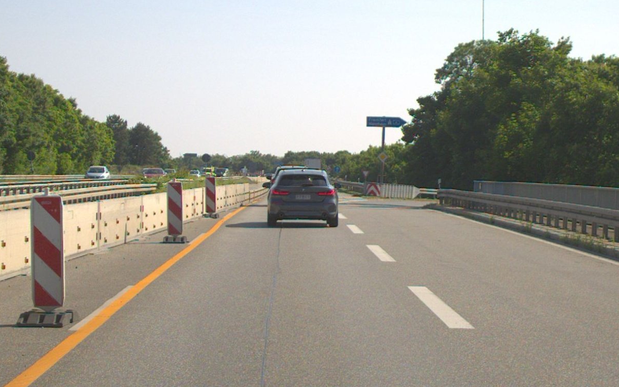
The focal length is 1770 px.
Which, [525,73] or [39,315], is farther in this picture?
[525,73]

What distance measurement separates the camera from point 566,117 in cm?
6292

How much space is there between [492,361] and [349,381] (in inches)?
82.7

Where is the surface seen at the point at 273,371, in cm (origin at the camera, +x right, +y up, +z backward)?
(-26, -128, -1279)

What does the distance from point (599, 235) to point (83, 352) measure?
25.6 meters

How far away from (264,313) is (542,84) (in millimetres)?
56392

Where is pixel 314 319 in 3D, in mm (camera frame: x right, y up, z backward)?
(48, -1232, -17408)

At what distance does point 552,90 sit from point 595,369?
60.4m

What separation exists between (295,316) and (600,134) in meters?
46.1

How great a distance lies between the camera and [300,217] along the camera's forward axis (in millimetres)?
43505

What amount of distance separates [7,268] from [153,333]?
6667 mm

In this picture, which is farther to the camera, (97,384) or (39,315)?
(39,315)

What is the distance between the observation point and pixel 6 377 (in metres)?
12.3

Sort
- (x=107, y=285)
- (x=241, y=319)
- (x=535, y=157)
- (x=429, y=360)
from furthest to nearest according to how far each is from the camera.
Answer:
(x=535, y=157) → (x=107, y=285) → (x=241, y=319) → (x=429, y=360)

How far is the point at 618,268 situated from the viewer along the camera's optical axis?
2762 cm

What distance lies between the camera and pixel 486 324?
1727 centimetres

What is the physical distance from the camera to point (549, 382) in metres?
12.7

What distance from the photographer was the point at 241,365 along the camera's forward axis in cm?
1329

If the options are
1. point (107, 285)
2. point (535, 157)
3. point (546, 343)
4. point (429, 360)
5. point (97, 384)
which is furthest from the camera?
point (535, 157)

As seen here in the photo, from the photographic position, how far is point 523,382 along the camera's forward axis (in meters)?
12.6

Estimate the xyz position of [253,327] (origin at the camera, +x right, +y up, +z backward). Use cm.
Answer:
(-52, -123, -1632)

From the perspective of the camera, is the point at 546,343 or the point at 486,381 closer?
the point at 486,381

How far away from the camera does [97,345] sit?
1463 cm
